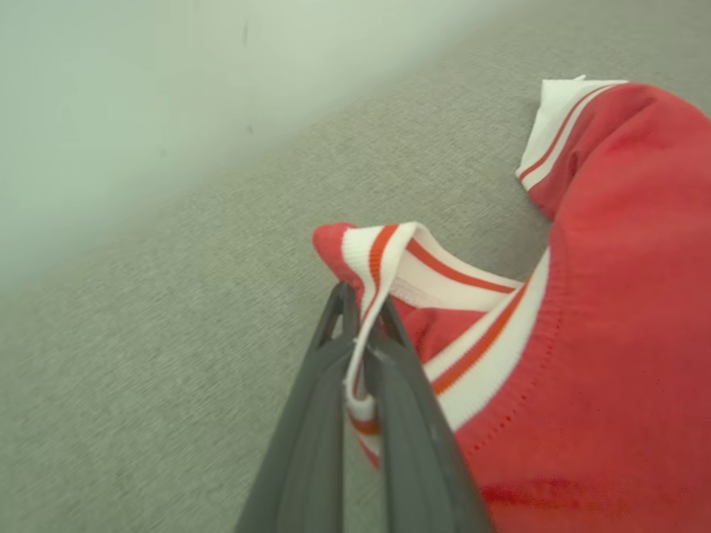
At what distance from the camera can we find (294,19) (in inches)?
13.16

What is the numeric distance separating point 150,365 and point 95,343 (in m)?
0.034

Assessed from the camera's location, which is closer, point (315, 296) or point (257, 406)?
point (257, 406)

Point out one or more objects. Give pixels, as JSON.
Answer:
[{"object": "garment", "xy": [649, 333]}]

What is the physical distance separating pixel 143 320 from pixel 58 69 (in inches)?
8.77

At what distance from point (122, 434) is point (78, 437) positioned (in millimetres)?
19

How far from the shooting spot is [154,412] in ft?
0.462

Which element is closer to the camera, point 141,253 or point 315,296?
point 315,296

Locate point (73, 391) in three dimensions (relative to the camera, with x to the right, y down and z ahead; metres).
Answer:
(-0.123, 0.055, 0.147)

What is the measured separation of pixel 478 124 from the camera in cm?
23.1

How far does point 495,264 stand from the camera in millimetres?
179

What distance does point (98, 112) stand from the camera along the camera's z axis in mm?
283

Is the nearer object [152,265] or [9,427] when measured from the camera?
[9,427]

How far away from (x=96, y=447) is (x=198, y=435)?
0.136ft

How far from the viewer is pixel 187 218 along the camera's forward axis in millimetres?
211

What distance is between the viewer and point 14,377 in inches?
5.99

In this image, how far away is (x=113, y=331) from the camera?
6.49 inches

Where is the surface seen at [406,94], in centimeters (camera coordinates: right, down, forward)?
(3.4, -11.7, 24.6)
